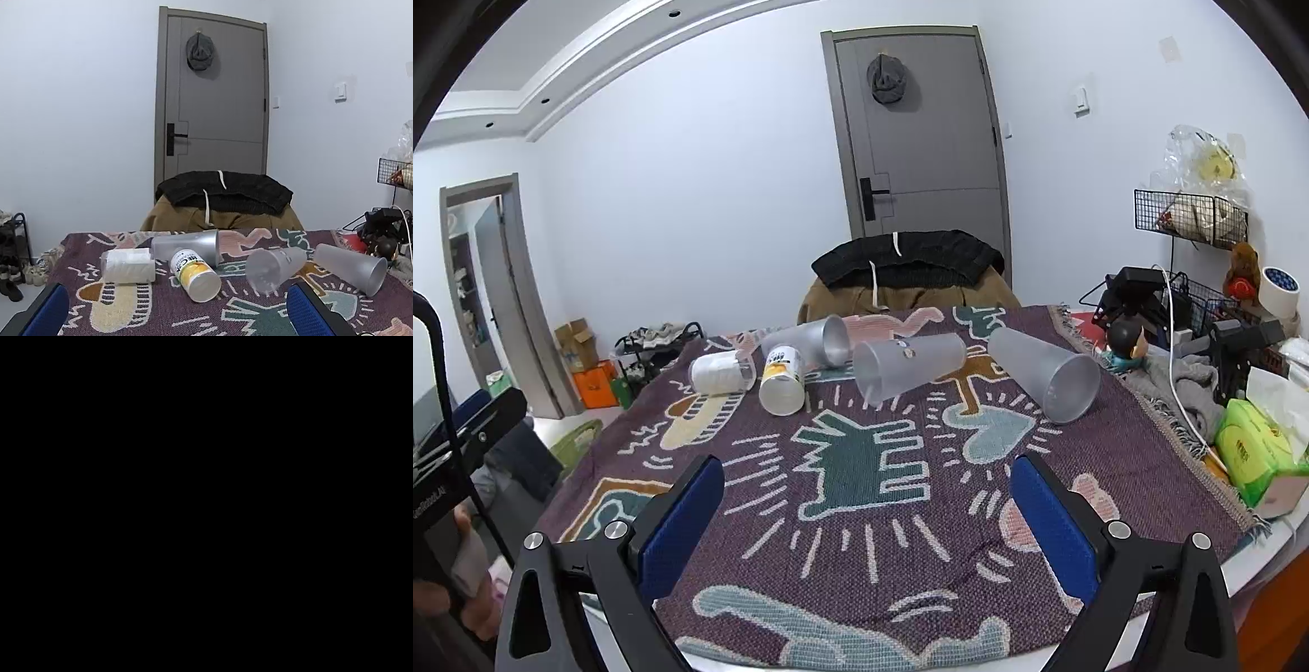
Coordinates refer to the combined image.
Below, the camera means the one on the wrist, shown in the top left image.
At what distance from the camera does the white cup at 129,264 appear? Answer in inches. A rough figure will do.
18 inches.
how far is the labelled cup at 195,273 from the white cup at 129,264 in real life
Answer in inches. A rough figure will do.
5 inches.
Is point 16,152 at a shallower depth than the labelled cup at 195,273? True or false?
False.
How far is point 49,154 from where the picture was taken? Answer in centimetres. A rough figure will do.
164 centimetres.
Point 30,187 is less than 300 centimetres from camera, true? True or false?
True.
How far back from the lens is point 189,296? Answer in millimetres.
435 millimetres.
